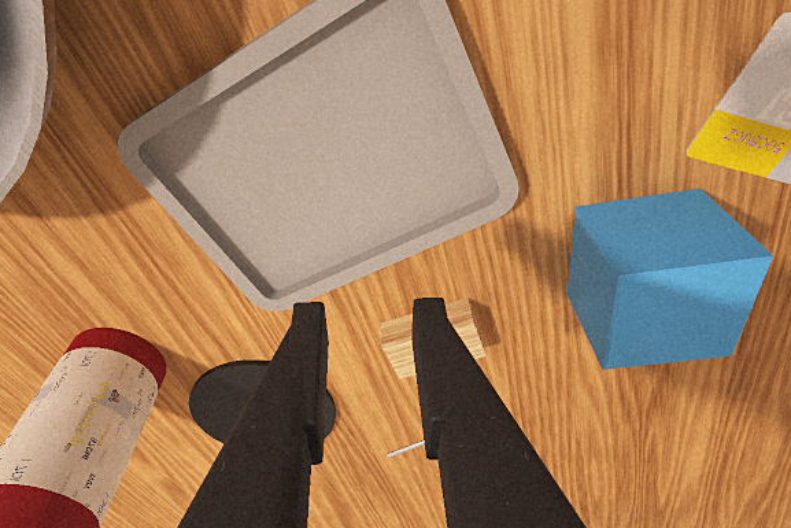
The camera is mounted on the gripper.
Hey, is the block at (662, 279) within 20cm of your fingertips right now? Return a boolean.
True
How far ahead along the tool axis is the tray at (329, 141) from the TCP? Roughly is fine. Tell me briefly.
10cm in the pointing direction.
In which lateral direction, left or right, does the tray sit relative to the gripper? Tell me briefly.
Should be left.
